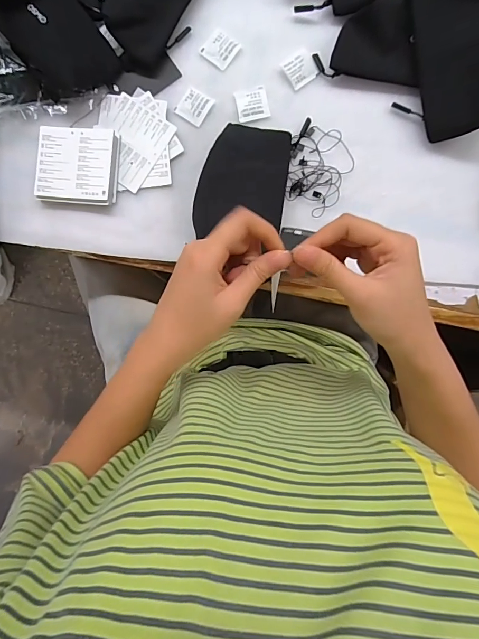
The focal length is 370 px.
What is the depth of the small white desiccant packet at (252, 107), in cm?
46.6
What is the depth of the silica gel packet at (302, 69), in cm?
46.0
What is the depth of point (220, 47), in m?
0.469
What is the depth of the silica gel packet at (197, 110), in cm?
47.1
